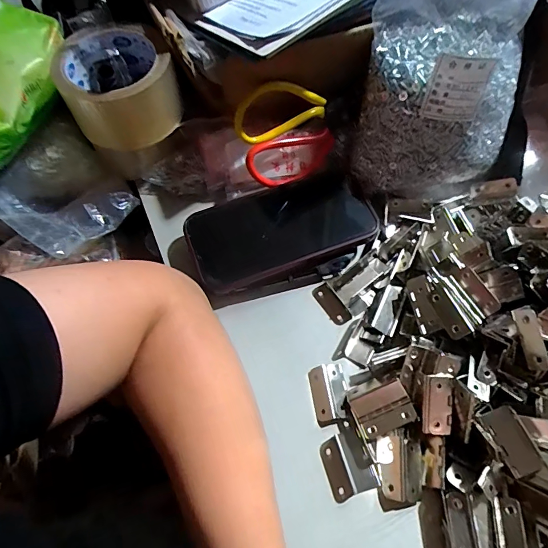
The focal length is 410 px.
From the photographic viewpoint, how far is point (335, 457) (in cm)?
30.4

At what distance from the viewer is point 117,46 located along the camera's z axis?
35.3cm

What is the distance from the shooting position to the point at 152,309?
26.6cm

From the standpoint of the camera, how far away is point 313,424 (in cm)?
31.3

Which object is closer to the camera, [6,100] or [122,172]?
[6,100]

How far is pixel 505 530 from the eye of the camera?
258mm

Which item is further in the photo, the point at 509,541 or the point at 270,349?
the point at 270,349

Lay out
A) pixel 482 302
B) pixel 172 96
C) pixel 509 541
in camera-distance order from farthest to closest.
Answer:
pixel 172 96 → pixel 482 302 → pixel 509 541

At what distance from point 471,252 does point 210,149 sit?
9.93 inches

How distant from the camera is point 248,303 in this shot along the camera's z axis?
0.36 m

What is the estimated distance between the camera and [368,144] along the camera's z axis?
1.190 feet

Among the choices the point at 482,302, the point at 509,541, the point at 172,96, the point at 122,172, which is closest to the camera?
the point at 509,541

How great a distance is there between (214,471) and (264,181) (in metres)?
0.24

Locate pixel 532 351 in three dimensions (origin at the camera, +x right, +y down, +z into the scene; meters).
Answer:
(0.172, 0.051, 0.272)

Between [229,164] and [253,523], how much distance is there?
29.7cm

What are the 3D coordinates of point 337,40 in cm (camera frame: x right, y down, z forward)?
(5.1, -19.0, 33.4)

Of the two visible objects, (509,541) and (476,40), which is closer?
(509,541)

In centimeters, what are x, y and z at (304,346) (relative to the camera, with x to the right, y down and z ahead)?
(2.5, 6.0, 34.1)

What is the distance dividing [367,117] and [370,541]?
0.33 m

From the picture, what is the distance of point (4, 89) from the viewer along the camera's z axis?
1.110ft

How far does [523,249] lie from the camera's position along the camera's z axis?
31.8cm

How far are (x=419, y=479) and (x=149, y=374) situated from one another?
199 millimetres

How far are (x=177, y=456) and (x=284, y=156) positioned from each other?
272mm
